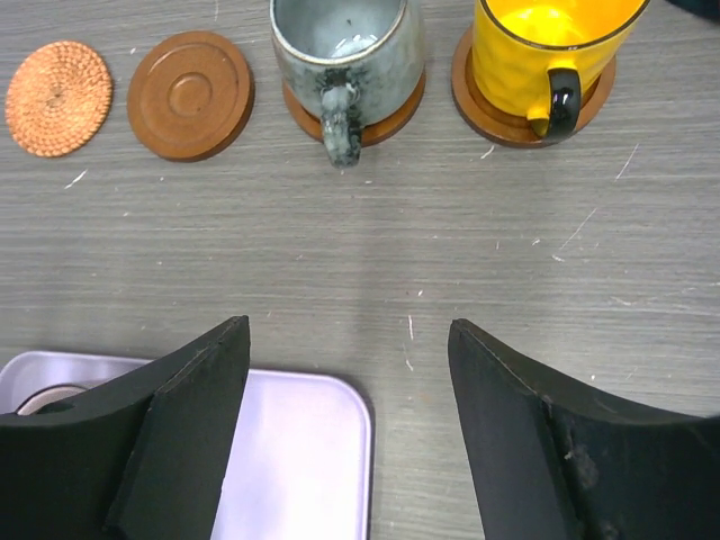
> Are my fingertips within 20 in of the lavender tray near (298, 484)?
Yes.
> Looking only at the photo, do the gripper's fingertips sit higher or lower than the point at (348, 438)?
Higher.
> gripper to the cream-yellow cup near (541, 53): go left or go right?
right
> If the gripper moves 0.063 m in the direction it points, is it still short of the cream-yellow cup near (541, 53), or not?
Yes.
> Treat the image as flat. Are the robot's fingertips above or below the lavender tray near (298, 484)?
Above.
